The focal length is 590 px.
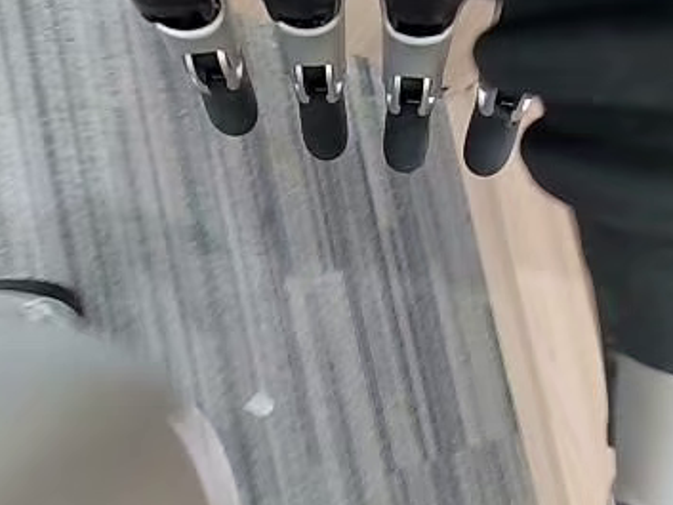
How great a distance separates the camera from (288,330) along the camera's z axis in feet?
2.154

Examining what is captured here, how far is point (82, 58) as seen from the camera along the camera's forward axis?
0.637m

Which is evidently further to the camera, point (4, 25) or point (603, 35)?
point (4, 25)

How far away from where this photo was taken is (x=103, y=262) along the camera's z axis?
59.8cm

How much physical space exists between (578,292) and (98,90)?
0.607 m

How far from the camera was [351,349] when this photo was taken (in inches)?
26.83

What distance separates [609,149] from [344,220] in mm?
653

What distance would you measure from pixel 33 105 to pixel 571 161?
643 mm

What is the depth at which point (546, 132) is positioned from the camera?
6.8 cm

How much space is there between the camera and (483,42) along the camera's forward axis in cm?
7.1

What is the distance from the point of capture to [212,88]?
15.3 cm

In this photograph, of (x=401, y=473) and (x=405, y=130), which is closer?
(x=405, y=130)

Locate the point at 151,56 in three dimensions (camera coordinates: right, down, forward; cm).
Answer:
(-19.5, -20.7, 66.5)

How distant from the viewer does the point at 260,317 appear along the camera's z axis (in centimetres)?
64.7

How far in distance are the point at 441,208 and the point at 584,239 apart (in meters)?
0.712

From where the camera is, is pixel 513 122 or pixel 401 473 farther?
pixel 401 473

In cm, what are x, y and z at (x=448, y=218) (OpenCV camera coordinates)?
(14.8, -4.4, 77.4)

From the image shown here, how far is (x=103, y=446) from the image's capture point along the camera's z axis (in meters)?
0.151

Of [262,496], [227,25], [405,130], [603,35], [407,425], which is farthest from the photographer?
[407,425]

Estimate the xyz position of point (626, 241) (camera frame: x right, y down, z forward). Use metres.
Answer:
(0.031, -0.001, 0.063)

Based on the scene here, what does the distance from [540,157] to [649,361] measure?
27 mm

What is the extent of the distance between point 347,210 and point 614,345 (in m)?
0.650

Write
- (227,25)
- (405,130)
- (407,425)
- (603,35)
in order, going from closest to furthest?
(603,35), (227,25), (405,130), (407,425)
